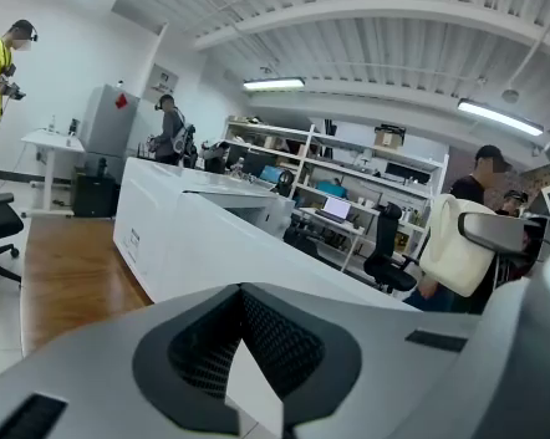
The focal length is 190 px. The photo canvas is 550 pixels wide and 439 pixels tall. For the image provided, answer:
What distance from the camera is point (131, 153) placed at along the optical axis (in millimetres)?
2066

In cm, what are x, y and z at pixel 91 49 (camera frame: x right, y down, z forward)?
(-235.3, -218.8, 108.6)

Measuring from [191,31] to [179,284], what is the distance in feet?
12.022

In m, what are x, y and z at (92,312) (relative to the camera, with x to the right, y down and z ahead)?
(-0.314, 0.187, 0.233)

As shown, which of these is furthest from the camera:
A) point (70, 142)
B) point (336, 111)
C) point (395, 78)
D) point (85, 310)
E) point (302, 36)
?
point (336, 111)

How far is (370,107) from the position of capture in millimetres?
2819

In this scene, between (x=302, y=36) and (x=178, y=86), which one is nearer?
(x=302, y=36)

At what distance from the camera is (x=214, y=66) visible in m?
2.846

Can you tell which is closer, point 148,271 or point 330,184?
point 148,271

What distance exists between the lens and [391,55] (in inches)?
65.32

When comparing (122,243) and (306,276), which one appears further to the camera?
(122,243)

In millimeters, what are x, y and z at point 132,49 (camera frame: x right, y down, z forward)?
(-2012, -2459, 1537)

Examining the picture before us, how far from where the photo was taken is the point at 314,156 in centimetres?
331.4

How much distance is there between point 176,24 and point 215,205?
3564mm

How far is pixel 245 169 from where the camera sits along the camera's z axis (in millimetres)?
3078

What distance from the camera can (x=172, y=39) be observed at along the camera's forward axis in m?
1.810

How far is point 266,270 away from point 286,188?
169.8 cm

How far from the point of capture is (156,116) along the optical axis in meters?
2.206

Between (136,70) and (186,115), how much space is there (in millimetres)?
1104

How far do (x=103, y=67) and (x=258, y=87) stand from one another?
253.1 cm

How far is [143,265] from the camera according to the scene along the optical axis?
1.047 feet

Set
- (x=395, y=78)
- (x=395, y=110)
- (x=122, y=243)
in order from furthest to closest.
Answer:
(x=395, y=110), (x=395, y=78), (x=122, y=243)

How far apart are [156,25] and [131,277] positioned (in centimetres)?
372.5
